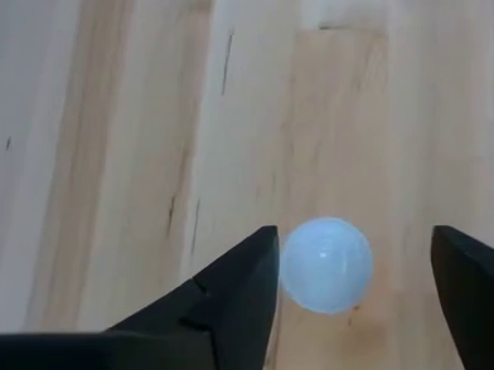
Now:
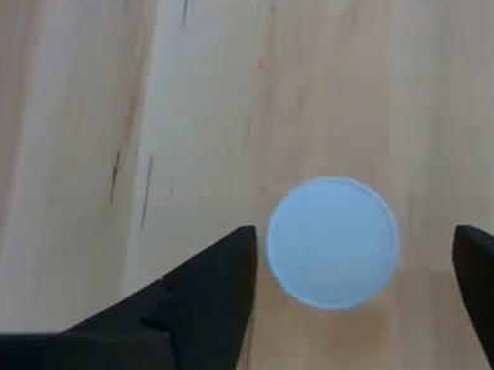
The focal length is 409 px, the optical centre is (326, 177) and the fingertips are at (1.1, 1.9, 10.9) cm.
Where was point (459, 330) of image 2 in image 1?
[448, 341]
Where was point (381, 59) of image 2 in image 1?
[380, 117]
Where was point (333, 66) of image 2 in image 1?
[341, 124]
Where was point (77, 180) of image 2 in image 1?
[142, 220]
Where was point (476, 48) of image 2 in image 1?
[459, 105]
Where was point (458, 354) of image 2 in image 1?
[447, 361]
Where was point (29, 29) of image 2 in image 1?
[109, 101]
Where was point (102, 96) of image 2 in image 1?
[162, 153]
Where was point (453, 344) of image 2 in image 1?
[443, 353]
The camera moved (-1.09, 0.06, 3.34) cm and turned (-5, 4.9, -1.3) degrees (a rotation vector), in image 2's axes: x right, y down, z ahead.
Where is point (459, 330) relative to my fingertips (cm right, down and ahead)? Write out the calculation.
Same point in image 1: (448, 341)
Lens distortion: small
Corrected for the turn = (448, 341) rotated by (5, -4.9, 1.3) degrees = (405, 300)
Disparity in x = 405 − 459 = -54 px
Pixels from centre = 405 − 326 = 79 px
Depth = (focal length × move right − pixels from centre × move ahead) ÷ disparity = (409 × (-1.09) − 79 × 3.34) ÷ (-54) = (-445.81 − 263.86) ÷ (-54) = -709.67 ÷ (-54) = 13.1 cm
Right of the camera = (x − centre x) × depth ÷ focal length = (459 − 326) × 13.1 ÷ 409 = 4.3 cm
Down from the camera = (y − centre y) × depth ÷ focal length = (330 − 177) × 13.1 ÷ 409 = 4.9 cm
From the fingertips = (right, down, depth) − fingertips = (4.3, 4.9, 13.1) − (1.1, 1.9, 10.9) = (3.2, 3.0, 2.2) cm
Would closing now pinch that exact spot? no
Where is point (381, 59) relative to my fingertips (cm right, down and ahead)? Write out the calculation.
Same point in image 1: (380, 117)
Lens distortion: small
Corrected for the turn = (380, 117) rotated by (5, -4.9, 1.3) degrees = (347, 81)
Disparity in x = 347 − 381 = -34 px
Pixels from centre = 347 − 326 = 21 px
Depth = (focal length × move right − pixels from centre × move ahead) ÷ disparity = (409 × (-1.09) − 21 × 3.34) ÷ (-34) = (-445.81 − 70.14) ÷ (-34) = -515.95 ÷ (-34) = 15.2 cm
Right of the camera = (x − centre x) × depth ÷ focal length = (381 − 326) × 15.2 ÷ 409 = 2.0 cm
Down from the camera = (y − centre y) × depth ÷ focal length = (59 − 177) × 15.2 ÷ 409 = -4.4 cm
From the fingertips = (right, down, depth) − fingertips = (2.0, -4.4, 15.2) − (1.1, 1.9, 10.9) = (0.9, -6.3, 4.3) cm
Would closing now pinch that exact spot? no
